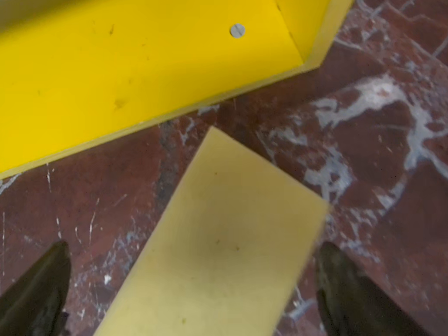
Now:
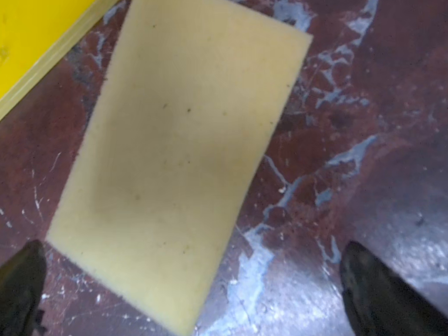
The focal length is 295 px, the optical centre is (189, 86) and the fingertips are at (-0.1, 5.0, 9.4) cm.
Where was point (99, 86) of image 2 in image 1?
[177, 160]
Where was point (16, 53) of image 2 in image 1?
[128, 108]
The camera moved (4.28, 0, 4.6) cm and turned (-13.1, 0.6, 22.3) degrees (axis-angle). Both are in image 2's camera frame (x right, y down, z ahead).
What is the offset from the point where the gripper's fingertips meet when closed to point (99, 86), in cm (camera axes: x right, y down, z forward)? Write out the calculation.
Same point in image 1: (177, 160)
Lens distortion: small
With the camera's turn undone = (177, 160) rotated by (13.1, -0.6, -22.3) degrees = (190, 92)
Parallax in x = 190 - 99 = 91 px
Pixels from centre = 190 - 189 = 1 px
Depth = (focal length × move right - pixels from centre × move ahead) / parallax = (295 × 4.28 - 1 × 4.6) / 91 = (1262.6 - 4.6) / 91 = 1258 / 91 = 13.8 cm
Right of the camera = (x - centre x) × depth / focal length = (99 - 189) × 13.8 / 295 = -4.2 cm
Down from the camera = (y - centre y) × depth / focal length = (86 - 86) × 13.8 / 295 = 0.0 cm
Offset = (right, down, depth) - fingertips = (-4.2, 0.0, 13.8) - (-0.1, 5.0, 9.4) = (-4.1, -5.0, 4.4) cm
Between the fingers? no
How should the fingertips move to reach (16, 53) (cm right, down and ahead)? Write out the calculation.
Same point in image 1: (128, 108)
Lens distortion: small
With the camera's turn undone = (128, 108) rotated by (13.1, -0.6, -22.3) degrees = (125, 64)
Parallax in x = 125 - 16 = 109 px
Pixels from centre = 125 - 189 = -64 px
Depth = (focal length × move right - pixels from centre × move ahead) / parallax = (295 × 4.28 - (-64) × 4.6) / 109 = (1262.6 - (-294.4)) / 109 = 1557 / 109 = 14.3 cm
Right of the camera = (x - centre x) × depth / focal length = (16 - 189) × 14.3 / 295 = -8.4 cm
Down from the camera = (y - centre y) × depth / focal length = (53 - 86) × 14.3 / 295 = -1.6 cm
Offset = (right, down, depth) - fingertips = (-8.4, -1.6, 14.3) - (-0.1, 5.0, 9.4) = (-8.3, -6.6, 4.9) cm
Between the fingers? no
